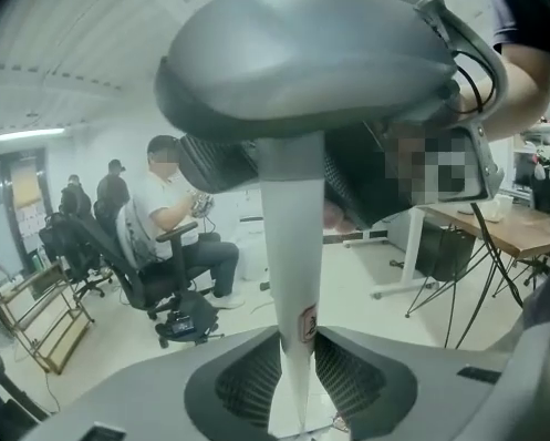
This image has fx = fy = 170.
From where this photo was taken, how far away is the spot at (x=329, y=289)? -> about 1.23 metres
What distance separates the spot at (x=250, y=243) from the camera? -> about 1.50 metres
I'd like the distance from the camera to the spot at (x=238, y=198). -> about 1.75 metres
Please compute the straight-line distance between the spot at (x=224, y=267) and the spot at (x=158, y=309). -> about 0.68 metres
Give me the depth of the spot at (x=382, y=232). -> about 1.85 metres
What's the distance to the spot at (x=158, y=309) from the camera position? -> about 1.10 metres
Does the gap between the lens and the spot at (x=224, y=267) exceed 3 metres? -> no
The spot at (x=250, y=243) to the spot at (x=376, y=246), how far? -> about 1.49 metres
